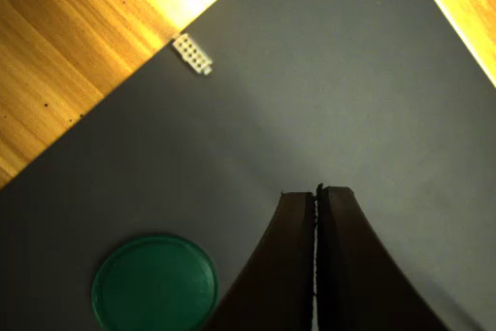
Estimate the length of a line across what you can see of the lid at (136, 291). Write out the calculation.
Physical span ~ 7.7 cm
Opposite edges: (91, 291), (217, 291)
Span in the image = 217 - 91 = 126 px
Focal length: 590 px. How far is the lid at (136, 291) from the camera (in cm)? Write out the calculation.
Depth = focal length * physical span / span in the image = 590 * 7.7 / 126 = 36.1 cm
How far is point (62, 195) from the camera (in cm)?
36.6
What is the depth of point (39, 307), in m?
0.370
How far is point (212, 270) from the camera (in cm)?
38.0
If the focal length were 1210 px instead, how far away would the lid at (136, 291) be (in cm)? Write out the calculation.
Depth = focal length * physical span / span in the image = 1210 * 7.7 / 126 = 73.9 cm
